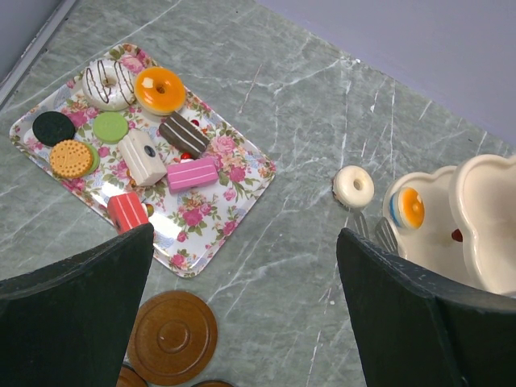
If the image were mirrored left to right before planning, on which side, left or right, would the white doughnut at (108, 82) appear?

right

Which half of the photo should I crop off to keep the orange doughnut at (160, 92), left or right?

right

